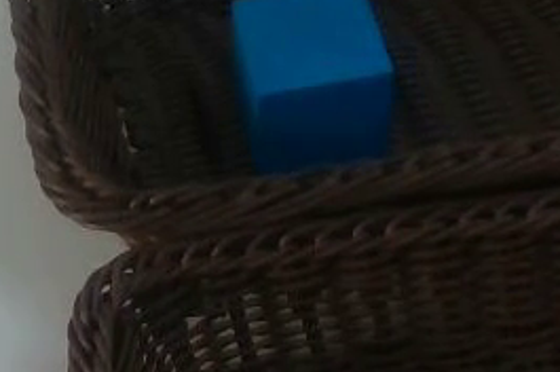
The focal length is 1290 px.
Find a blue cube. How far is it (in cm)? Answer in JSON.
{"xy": [315, 66], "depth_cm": 46.1}
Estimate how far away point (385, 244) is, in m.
0.417
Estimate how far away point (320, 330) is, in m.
0.435
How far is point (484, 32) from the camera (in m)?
0.542
